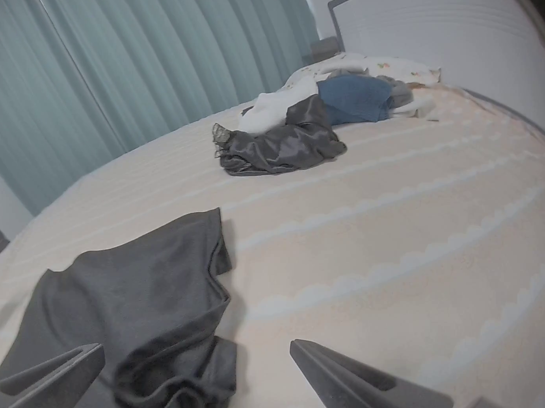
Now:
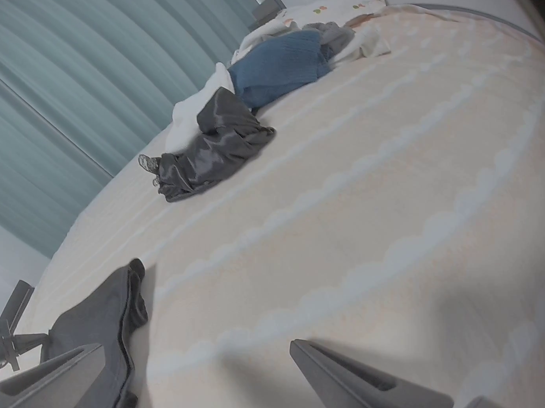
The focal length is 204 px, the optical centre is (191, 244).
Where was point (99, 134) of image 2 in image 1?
[127, 105]
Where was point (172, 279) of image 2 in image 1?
[258, 234]
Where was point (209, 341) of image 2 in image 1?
[324, 285]
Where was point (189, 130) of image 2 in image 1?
[272, 118]
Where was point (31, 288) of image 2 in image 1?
[6, 239]
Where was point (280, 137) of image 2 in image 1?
[350, 152]
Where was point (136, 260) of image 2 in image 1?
[218, 209]
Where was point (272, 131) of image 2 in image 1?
[345, 146]
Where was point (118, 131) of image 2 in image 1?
[146, 109]
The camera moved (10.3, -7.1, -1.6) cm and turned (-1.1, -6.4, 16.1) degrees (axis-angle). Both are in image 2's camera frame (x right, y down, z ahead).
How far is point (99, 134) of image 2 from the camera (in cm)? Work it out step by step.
In image 1: (127, 105)
Lens distortion: too large to triangulate
Depth: about 140.6 cm
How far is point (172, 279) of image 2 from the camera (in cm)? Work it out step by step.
In image 1: (258, 234)
Lens distortion: small
Without the rotation = (258, 234) rotated by (1.1, 6.4, -16.1) degrees = (278, 207)
Shift in x = 278 - 172 = 106 px
Pixels from centre = 278 - 191 = 87 px
Depth = (focal length * move right - pixels from centre * move ahead) / shift = (204 * 10.3 - 87 * (-1.6)) / 106 = (2101.2 - (-139.2)) / 106 = 2240.4 / 106 = 21.1 cm
